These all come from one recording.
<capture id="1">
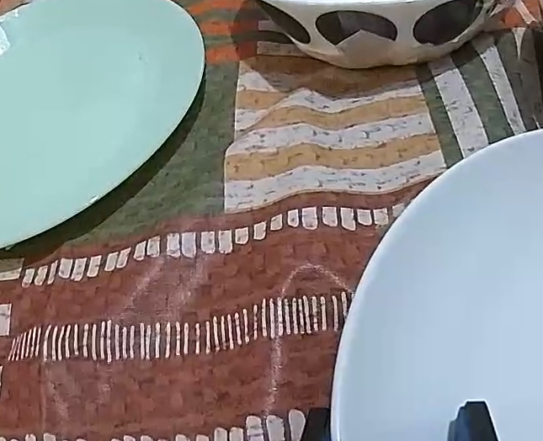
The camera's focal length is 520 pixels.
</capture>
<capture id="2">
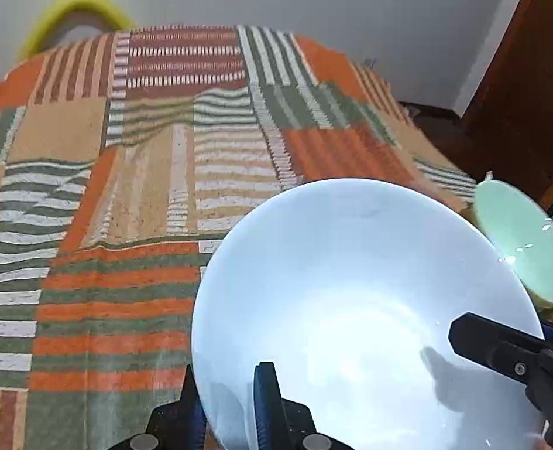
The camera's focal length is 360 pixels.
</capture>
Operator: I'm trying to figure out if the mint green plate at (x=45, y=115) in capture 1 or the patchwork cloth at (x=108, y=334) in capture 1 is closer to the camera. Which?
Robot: the patchwork cloth
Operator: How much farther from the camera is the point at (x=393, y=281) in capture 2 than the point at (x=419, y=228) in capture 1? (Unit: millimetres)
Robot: 37 mm
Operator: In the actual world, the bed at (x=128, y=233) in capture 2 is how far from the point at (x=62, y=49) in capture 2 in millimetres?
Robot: 453 mm
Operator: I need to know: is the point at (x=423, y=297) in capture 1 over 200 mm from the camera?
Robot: no
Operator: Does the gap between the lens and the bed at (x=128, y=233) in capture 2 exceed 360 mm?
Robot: no
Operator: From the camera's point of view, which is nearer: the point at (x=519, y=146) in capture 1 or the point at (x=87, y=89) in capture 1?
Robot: the point at (x=519, y=146) in capture 1
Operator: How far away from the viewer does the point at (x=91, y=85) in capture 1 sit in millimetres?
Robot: 255 mm
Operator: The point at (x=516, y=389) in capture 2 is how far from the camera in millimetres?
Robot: 120 mm
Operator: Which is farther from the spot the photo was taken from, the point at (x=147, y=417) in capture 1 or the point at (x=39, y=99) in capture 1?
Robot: the point at (x=39, y=99) in capture 1
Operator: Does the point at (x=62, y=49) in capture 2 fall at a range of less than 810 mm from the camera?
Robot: yes
